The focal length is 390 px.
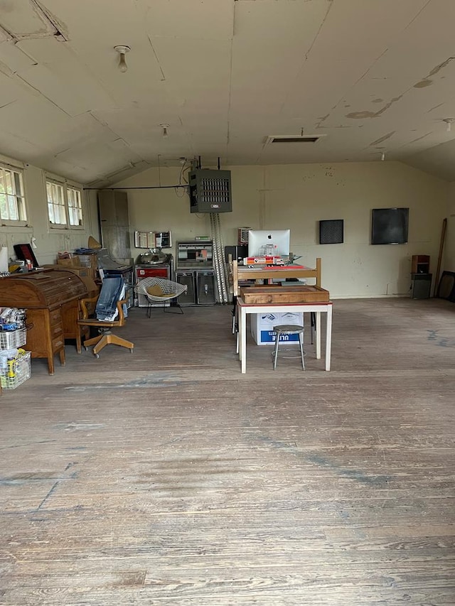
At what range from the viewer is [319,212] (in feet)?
27.3

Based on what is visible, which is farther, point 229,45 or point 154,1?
point 229,45

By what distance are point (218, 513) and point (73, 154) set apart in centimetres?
522

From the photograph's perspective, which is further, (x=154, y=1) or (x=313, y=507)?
(x=154, y=1)

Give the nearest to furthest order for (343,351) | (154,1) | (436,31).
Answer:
(154,1)
(436,31)
(343,351)

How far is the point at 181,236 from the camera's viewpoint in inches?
330

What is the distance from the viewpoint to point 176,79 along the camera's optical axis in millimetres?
3680

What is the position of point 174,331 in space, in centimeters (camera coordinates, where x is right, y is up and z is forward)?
(-80, -43, 592)

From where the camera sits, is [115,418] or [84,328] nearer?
[115,418]

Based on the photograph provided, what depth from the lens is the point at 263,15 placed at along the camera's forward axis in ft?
8.80

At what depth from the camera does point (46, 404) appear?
342cm

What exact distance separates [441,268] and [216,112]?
20.3 ft

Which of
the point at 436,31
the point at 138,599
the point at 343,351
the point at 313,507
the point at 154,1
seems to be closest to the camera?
the point at 138,599

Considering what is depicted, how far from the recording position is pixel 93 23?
2.69m

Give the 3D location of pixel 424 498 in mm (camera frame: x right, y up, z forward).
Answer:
(1050, -1045, 2104)

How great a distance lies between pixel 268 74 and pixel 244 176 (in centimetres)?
463

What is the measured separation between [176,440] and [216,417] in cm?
44

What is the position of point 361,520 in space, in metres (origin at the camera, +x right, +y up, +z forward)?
(0.67, -1.08, 1.96)

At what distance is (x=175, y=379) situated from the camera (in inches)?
154

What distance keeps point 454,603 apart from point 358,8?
10.9ft

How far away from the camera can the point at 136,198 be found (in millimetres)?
8227

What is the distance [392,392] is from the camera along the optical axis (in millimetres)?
3496

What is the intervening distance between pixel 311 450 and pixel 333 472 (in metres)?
0.25
